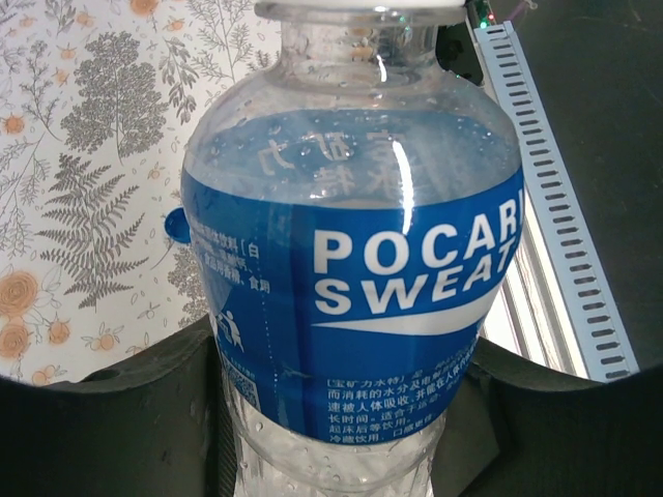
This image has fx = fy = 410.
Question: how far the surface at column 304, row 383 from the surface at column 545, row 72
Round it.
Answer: about 0.44 metres

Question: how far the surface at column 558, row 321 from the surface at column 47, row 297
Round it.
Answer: about 0.44 metres

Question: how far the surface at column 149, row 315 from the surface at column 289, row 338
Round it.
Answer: about 0.32 metres

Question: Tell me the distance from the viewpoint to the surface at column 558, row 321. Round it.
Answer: about 0.33 metres

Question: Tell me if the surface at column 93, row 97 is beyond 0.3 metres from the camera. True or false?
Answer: true

